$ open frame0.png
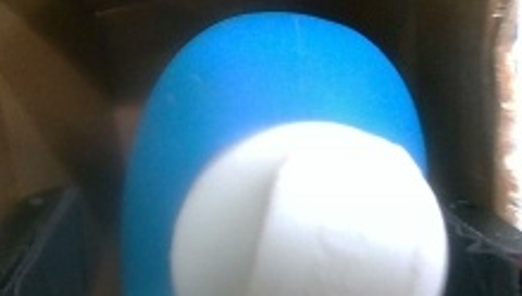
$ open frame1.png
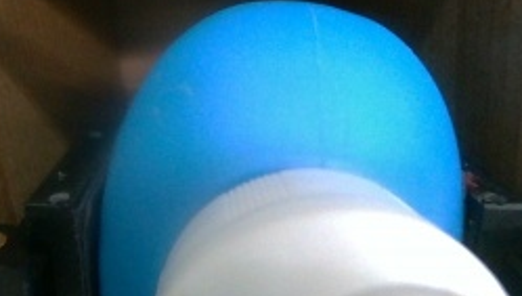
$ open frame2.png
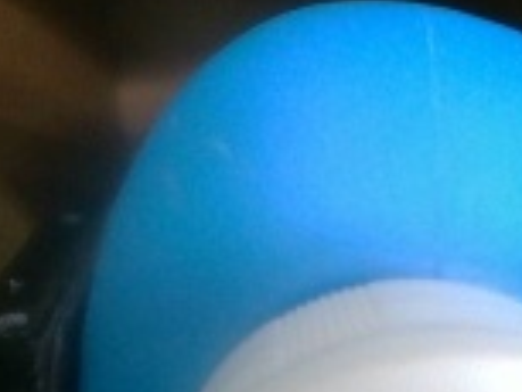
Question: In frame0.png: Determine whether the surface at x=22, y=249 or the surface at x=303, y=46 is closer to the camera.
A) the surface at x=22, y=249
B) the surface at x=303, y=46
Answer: A)

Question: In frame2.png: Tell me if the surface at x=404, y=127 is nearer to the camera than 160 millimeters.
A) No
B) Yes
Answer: B)

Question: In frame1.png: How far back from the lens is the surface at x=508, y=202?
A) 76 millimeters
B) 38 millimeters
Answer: A)

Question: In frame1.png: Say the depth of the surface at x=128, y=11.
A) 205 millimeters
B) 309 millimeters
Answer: A)

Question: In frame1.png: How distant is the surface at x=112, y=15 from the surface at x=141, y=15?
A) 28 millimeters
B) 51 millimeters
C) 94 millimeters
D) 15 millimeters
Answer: D)

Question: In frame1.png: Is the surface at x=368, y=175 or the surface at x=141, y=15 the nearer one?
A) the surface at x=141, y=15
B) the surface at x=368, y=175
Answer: B)

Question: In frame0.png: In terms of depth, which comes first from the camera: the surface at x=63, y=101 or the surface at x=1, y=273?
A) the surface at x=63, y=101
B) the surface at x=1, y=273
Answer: B)

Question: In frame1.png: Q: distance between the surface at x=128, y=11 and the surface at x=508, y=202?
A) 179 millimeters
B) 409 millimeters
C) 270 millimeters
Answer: A)

